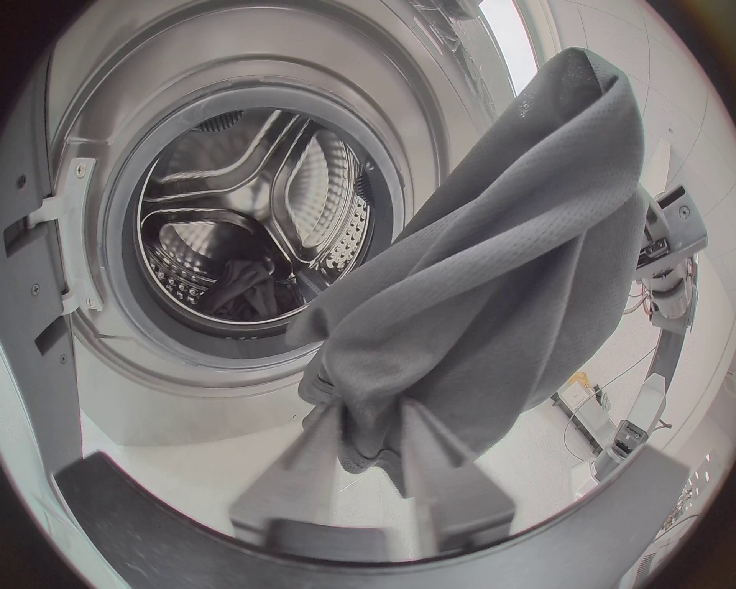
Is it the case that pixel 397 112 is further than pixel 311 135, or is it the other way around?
pixel 311 135

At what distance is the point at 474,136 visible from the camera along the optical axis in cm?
18.9

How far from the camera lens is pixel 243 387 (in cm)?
26.2

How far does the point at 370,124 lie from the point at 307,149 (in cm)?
30.2

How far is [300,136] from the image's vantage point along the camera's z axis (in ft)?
1.078

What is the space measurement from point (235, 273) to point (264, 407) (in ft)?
0.852

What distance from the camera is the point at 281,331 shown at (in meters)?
0.311

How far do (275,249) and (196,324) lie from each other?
0.296 metres

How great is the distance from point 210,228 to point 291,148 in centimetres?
23.6

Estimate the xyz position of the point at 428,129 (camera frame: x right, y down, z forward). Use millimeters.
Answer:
(62, -169, 164)

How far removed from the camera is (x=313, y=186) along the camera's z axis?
0.425m

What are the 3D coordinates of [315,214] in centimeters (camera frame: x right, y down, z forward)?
(-13.4, -20.4, 48.1)

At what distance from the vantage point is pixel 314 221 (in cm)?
49.2

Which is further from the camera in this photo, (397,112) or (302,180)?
(302,180)

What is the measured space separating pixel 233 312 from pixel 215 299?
3.8 centimetres

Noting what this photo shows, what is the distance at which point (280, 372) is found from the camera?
11.50 inches

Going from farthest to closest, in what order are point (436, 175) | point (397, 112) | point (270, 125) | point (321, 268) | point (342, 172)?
point (321, 268)
point (342, 172)
point (270, 125)
point (436, 175)
point (397, 112)

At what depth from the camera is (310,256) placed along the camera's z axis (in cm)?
54.7

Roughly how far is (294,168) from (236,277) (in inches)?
9.95

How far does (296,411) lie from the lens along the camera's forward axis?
1.372 ft

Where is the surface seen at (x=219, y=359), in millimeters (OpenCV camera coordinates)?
(-189, 84, 211)

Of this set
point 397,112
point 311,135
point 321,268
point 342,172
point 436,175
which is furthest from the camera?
point 321,268

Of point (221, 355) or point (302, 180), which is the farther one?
point (302, 180)
